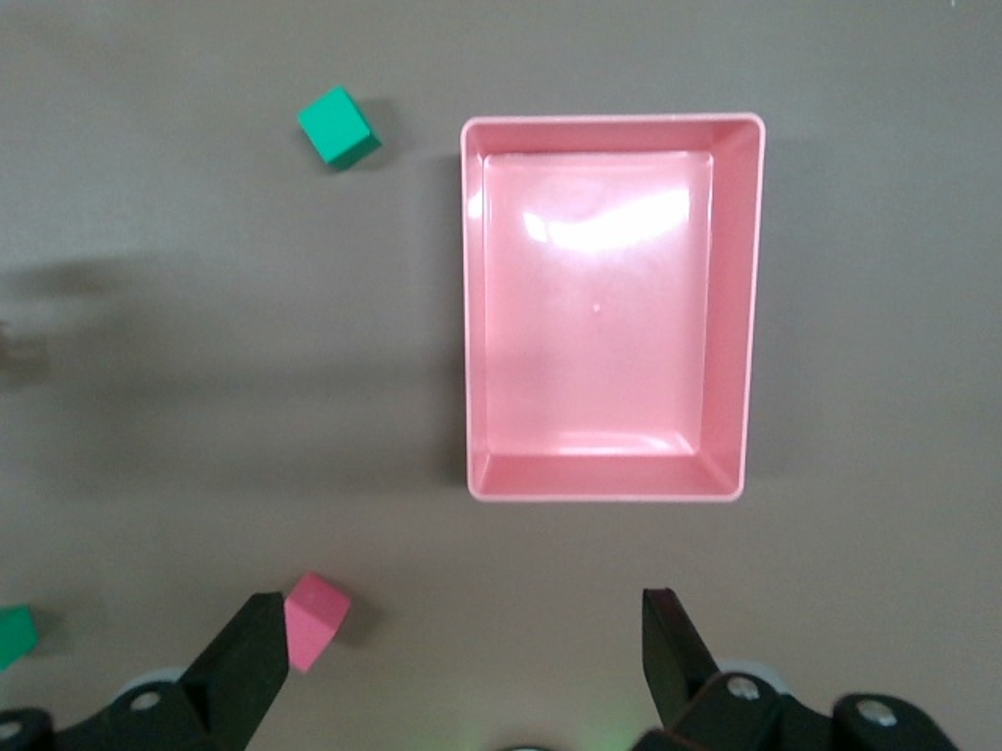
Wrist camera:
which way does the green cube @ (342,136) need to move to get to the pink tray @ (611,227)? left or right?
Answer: right
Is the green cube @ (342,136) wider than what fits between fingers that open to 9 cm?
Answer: no
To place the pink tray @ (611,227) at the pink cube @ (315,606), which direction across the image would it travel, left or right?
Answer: left
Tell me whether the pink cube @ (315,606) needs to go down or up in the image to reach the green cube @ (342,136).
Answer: up
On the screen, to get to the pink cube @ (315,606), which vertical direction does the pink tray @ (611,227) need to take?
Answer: down
